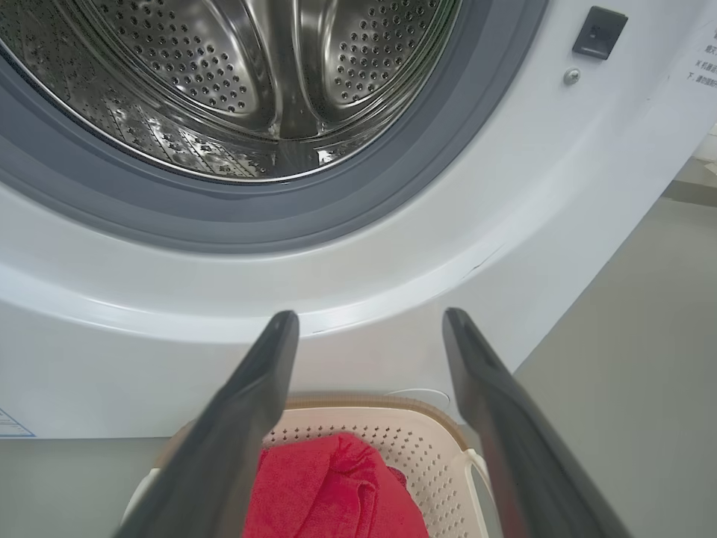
- Work out whether pixel (668, 264) or the clothes at (331, 493) is the more distant one.
= pixel (668, 264)
- Work out whether pixel (635, 134) or pixel (479, 377) is the more distant one.
= pixel (635, 134)
- Work out whether pixel (320, 271) or pixel (435, 106) is the more distant one.
= pixel (320, 271)
- Work out whether pixel (597, 340) or pixel (122, 258) is the more distant one.
= pixel (597, 340)
- what is distance between the clothes at (331, 493) and pixel (435, 106)
Measure in centimeters. Leave out the unit.
= 35.5
